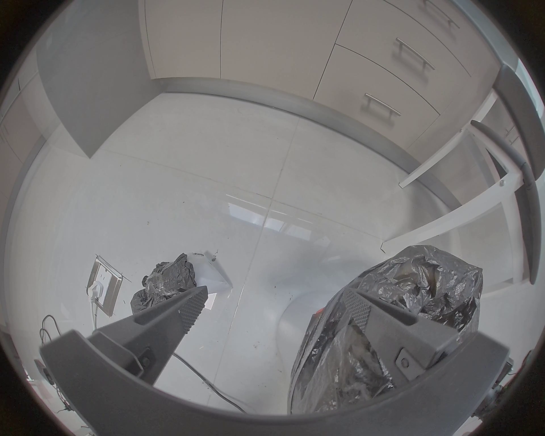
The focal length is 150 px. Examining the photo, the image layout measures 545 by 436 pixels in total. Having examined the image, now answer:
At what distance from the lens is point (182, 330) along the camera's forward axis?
2.37 inches

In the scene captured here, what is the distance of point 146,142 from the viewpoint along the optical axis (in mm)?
385

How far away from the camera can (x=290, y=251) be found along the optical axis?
13.27 inches

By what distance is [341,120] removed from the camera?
0.514 metres

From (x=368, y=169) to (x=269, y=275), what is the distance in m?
0.552

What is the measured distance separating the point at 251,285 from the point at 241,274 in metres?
0.033

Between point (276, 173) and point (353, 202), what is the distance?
25.9 centimetres

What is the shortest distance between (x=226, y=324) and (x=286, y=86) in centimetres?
73.4

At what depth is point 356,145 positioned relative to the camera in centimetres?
56.4

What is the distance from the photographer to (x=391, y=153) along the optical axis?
54.6 cm

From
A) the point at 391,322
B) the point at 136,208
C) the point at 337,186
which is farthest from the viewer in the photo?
the point at 337,186

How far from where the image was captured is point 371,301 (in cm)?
6.9

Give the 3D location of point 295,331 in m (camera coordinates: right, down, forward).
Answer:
(0.052, 0.248, 0.270)

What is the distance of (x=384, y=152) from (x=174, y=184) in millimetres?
876

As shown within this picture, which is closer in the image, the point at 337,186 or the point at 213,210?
the point at 213,210

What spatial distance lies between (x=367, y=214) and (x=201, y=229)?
48.3cm

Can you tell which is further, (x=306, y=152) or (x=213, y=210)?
(x=306, y=152)

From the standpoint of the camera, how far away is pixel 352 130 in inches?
21.21

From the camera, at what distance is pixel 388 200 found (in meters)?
0.469

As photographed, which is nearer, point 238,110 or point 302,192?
point 302,192

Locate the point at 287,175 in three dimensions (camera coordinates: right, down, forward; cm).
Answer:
(4.6, -12.4, 42.0)

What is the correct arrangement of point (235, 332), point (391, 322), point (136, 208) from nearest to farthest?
1. point (391, 322)
2. point (235, 332)
3. point (136, 208)

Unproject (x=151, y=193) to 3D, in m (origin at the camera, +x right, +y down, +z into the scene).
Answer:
(-0.329, -0.066, 0.326)
